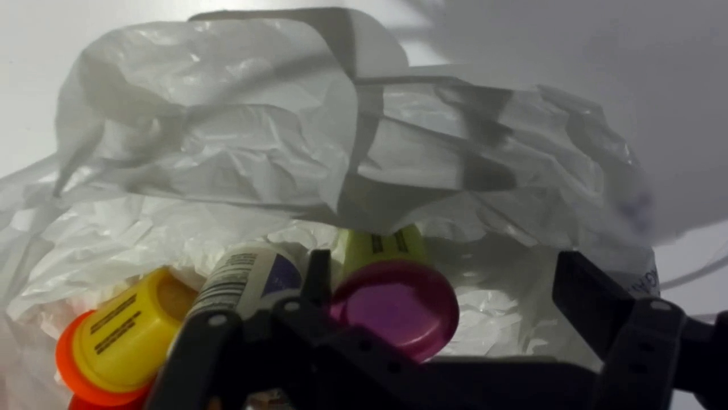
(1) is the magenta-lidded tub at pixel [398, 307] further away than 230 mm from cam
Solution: no
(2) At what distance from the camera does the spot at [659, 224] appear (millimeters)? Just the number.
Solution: 208
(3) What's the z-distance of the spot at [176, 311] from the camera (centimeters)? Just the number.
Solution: 20
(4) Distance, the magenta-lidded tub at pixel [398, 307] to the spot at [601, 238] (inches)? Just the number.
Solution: 3
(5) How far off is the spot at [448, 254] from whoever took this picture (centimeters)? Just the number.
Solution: 21
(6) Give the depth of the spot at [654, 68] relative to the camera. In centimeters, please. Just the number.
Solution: 17
